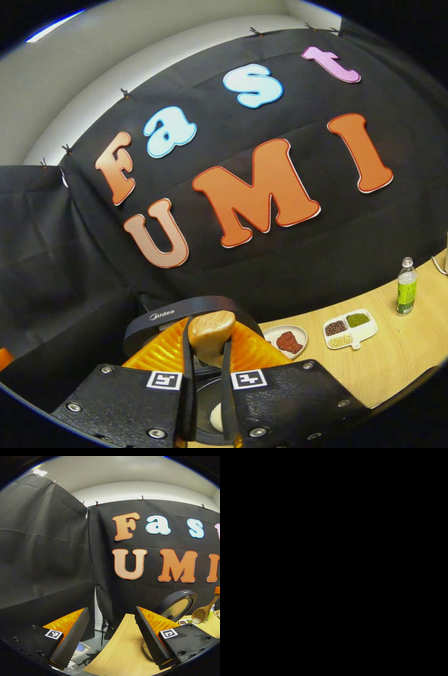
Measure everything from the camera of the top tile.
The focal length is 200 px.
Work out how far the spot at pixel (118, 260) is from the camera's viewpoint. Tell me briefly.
Somewhere near 84.2 cm.
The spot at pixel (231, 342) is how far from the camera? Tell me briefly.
Looks like 9.7 cm.
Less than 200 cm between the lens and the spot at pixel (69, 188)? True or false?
True.
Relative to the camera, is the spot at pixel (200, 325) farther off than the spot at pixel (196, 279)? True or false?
False.
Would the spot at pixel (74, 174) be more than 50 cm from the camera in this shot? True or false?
True.
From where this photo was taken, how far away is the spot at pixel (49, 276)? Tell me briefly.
59.0 cm from the camera.
